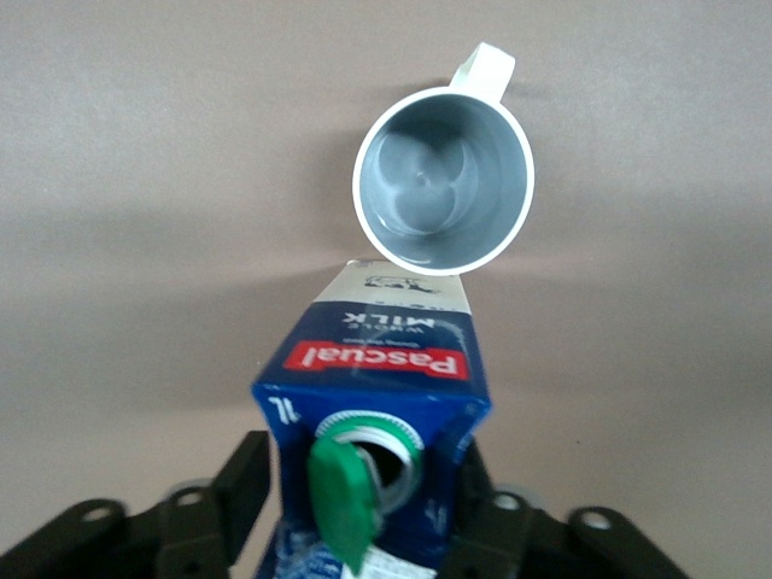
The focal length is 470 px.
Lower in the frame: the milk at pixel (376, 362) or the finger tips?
The finger tips

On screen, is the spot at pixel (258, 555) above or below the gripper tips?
Below

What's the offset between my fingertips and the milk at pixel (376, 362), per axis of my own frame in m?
Right by 0.007m / up by 0.044m / back by 0.022m

